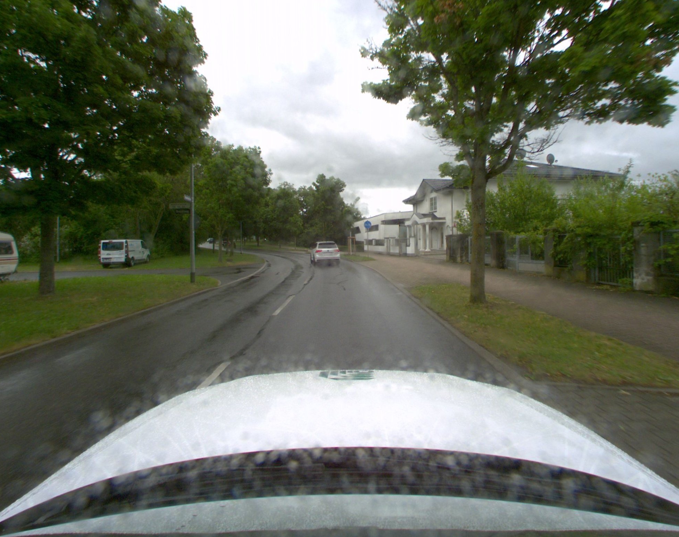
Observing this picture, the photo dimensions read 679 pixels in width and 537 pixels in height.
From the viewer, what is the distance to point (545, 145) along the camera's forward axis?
669 centimetres

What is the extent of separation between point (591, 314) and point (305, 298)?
21.0 feet

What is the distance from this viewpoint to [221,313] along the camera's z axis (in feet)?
25.1

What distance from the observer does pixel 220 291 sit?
1138 centimetres

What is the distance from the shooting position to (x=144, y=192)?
40.5 feet

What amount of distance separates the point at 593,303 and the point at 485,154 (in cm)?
372

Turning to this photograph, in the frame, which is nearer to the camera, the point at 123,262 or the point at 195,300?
the point at 195,300

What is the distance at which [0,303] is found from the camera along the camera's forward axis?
804 cm

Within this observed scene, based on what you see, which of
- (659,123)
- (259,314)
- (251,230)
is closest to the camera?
(659,123)

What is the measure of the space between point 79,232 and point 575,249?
1352 inches

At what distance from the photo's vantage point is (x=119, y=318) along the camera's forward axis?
7277mm

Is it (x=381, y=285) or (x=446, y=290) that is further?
(x=381, y=285)

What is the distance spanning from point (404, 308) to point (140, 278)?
39.0ft

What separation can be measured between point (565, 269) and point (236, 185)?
2008 cm

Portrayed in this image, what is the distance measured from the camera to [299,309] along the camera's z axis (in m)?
7.84

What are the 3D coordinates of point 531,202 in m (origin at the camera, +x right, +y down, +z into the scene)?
(9.87, -3.36, 16.96)

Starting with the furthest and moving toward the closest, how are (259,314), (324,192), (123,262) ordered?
1. (324,192)
2. (123,262)
3. (259,314)

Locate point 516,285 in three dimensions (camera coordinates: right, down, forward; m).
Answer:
(5.06, 0.46, 9.63)

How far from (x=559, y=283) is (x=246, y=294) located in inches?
365

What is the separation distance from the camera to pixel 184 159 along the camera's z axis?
1018cm

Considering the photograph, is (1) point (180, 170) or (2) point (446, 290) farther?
(1) point (180, 170)

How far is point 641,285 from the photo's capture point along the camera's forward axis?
8145mm

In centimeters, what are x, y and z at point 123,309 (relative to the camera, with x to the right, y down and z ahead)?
(-487, 88, 769)
